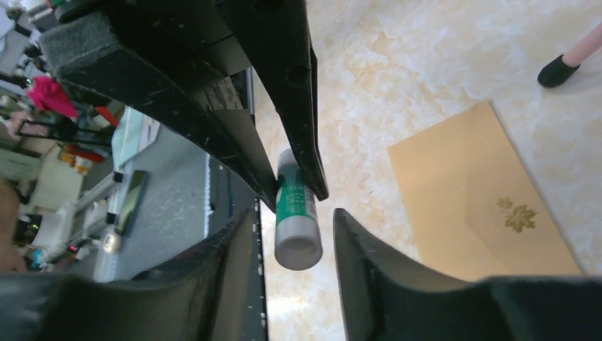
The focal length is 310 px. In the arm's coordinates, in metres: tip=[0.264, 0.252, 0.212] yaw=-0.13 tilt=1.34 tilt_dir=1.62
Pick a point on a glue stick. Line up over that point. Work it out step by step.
Glue stick: at (297, 251)
Going straight down, the gripper lands at: (293, 214)
Gap right in the image ~ 0.014 m
Gap up in the image ~ -0.021 m
Image right, in the arm's axes = (cos(yaw), sin(yaw)) = (cos(-0.13), sin(-0.13)) = (0.992, -0.130)
Image up, in the arm's axes = (-sin(yaw), cos(yaw)) = (0.130, 0.992)
Move = gap right * image right + gap up * image up = 0.014 * (0.992, -0.130) + (-0.021) * (0.130, 0.992) = (0.011, -0.023) m
Target = tip + move = (0.264, 0.252) + (0.011, -0.023) = (0.275, 0.229) m
Distance to move = sqrt(0.011**2 + (-0.023)**2) = 0.025 m
Lined up already (within 0.02 m)? 0.025 >= 0.02, so no
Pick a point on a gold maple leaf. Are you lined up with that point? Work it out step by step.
Gold maple leaf: at (519, 219)
Going straight down, the gripper lands at: (293, 214)
Gap right in the image ~ 0.086 m
Gap up in the image ~ 0.024 m
Image right, in the arm's axes = (cos(yaw), sin(yaw)) = (cos(-0.13), sin(-0.13)) = (0.992, -0.130)
Image up, in the arm's axes = (-sin(yaw), cos(yaw)) = (0.130, 0.992)
Move = gap right * image right + gap up * image up = 0.086 * (0.992, -0.130) + 0.024 * (0.130, 0.992) = (0.088, 0.013) m
Target = tip + move = (0.264, 0.252) + (0.088, 0.013) = (0.352, 0.265) m
Distance to move = sqrt(0.088**2 + 0.013**2) = 0.089 m
Lined up (within 0.02 m)? 0.089 >= 0.02, so no
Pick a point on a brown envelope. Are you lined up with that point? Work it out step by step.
Brown envelope: at (483, 226)
Going straight down, the gripper lands at: (293, 214)
Gap right in the image ~ 0.059 m
Gap up in the image ~ 0.023 m (as if seen from straight overhead; perspective puts the point's pixel below the landing spot)
Image right, in the arm's axes = (cos(yaw), sin(yaw)) = (cos(-0.13), sin(-0.13)) = (0.992, -0.130)
Image up, in the arm's axes = (-sin(yaw), cos(yaw)) = (0.130, 0.992)
Move = gap right * image right + gap up * image up = 0.059 * (0.992, -0.130) + 0.023 * (0.130, 0.992) = (0.062, 0.015) m
Target = tip + move = (0.264, 0.252) + (0.062, 0.015) = (0.326, 0.267) m
Distance to move = sqrt(0.062**2 + 0.015**2) = 0.064 m
Lined up (within 0.02 m)? 0.064 >= 0.02, so no
